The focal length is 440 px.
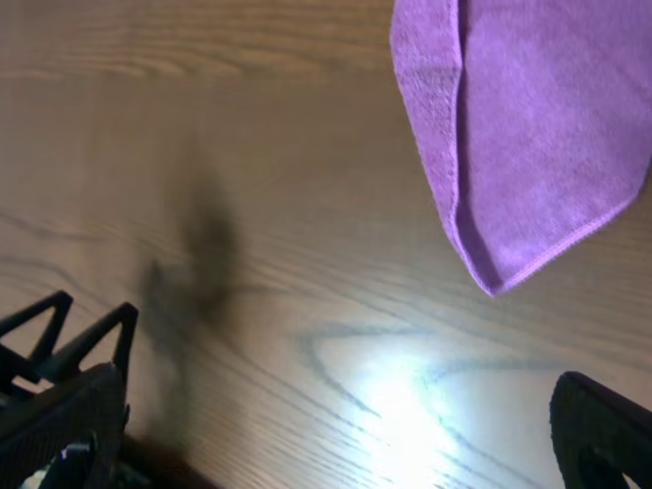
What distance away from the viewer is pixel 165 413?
16.84 inches

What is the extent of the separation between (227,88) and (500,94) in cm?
24.2

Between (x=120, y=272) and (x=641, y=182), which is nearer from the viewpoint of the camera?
(x=641, y=182)

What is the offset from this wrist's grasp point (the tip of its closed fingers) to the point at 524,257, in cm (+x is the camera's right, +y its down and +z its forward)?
(12.0, -2.7, 17.1)

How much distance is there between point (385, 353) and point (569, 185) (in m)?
0.163

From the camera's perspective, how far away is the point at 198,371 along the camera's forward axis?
0.407 m

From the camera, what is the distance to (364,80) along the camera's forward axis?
1.092 feet

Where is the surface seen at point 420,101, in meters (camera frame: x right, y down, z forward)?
(0.064, -0.096, 0.294)

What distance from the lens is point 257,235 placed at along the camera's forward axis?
14.94 inches

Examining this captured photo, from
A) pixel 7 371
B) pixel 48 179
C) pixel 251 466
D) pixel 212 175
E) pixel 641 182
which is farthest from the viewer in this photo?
pixel 48 179

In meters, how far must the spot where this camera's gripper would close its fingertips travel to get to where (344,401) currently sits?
0.251

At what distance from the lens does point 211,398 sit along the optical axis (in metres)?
0.399

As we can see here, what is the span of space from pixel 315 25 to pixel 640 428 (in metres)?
0.361

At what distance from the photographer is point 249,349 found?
14.92 inches

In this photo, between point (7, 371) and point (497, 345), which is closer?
point (497, 345)

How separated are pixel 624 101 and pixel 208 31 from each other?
353mm

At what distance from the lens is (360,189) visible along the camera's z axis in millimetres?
332

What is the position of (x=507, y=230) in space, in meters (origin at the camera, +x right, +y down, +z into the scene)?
(0.114, -0.009, 0.274)

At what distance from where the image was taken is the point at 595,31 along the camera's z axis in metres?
0.246

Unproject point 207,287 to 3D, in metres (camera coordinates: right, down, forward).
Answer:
(-0.109, 0.039, 0.407)

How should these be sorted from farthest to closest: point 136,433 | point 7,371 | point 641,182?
point 136,433 > point 7,371 > point 641,182

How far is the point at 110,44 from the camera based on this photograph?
1.625 feet

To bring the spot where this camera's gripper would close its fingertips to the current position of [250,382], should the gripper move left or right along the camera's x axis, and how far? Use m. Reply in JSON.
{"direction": "left", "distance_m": 0.066}

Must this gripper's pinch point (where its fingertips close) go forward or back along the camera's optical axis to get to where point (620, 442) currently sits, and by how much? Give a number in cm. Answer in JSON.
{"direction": "back", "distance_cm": 2.3}

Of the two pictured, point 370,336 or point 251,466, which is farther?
point 251,466

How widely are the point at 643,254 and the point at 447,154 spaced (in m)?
0.125

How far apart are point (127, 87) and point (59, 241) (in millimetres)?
203
